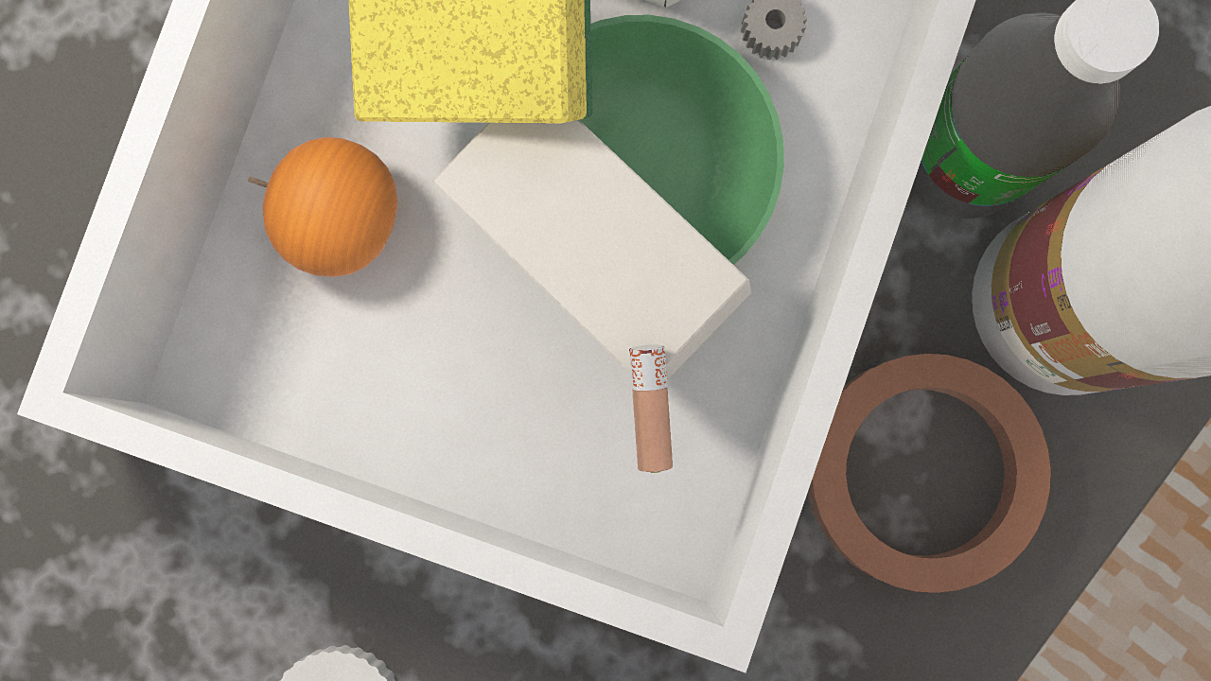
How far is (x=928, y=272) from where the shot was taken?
0.784 m

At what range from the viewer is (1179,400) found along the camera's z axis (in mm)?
779

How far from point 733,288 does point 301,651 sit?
26.3cm

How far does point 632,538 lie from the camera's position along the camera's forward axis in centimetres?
77.2

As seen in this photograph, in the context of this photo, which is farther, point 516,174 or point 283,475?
point 516,174

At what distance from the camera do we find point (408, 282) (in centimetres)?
78.1

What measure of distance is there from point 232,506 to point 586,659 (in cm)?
17.6

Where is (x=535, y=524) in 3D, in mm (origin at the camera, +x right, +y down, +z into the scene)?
(-32, 84, 773)

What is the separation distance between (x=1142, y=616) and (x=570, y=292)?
973 mm

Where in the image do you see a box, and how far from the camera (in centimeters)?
(595,237), 70.1 centimeters

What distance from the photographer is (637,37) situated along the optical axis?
764 mm

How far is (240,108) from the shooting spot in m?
0.765

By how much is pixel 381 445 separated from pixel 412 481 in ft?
0.073

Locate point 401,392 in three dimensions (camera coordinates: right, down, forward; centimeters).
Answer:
(-9.3, 2.4, 77.7)

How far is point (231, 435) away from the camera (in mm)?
764

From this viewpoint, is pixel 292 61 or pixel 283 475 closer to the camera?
pixel 283 475

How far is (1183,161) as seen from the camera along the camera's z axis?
0.537 m

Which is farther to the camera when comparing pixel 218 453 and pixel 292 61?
pixel 292 61
